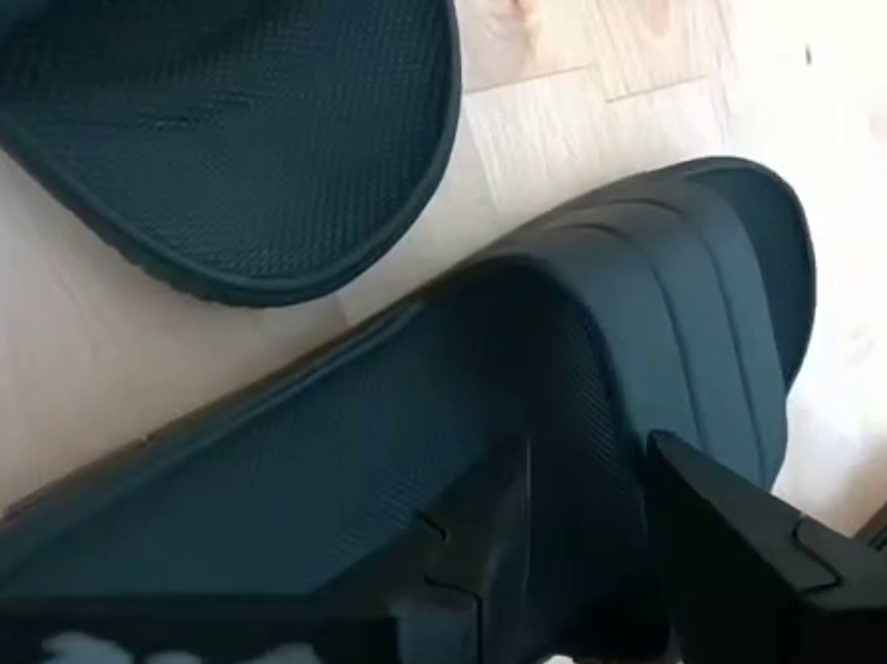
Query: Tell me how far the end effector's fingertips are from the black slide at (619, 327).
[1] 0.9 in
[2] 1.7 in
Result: 1
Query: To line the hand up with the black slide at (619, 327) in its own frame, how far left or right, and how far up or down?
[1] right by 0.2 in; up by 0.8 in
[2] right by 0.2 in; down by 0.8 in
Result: 1
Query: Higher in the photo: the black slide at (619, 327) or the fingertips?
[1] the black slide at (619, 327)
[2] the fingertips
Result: 1
